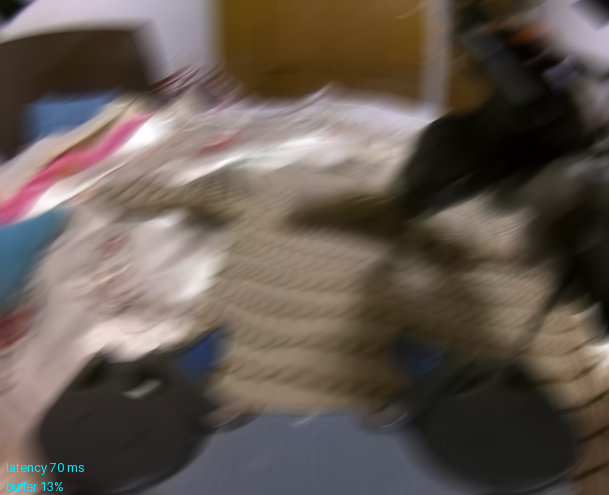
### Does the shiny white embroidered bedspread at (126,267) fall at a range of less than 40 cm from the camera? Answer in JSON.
{"estimate": true}

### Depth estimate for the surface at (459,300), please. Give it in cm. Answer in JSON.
{"estimate_cm": 20.4}

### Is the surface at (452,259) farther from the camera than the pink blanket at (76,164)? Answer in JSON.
{"estimate": false}

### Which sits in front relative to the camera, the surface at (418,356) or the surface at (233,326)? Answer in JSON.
{"estimate": "surface at (418,356)"}

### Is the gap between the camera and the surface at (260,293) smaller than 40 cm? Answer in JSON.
{"estimate": true}

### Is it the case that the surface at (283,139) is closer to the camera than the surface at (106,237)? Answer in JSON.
{"estimate": false}

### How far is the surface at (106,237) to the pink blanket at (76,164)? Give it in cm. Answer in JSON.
{"estimate_cm": 37.3}

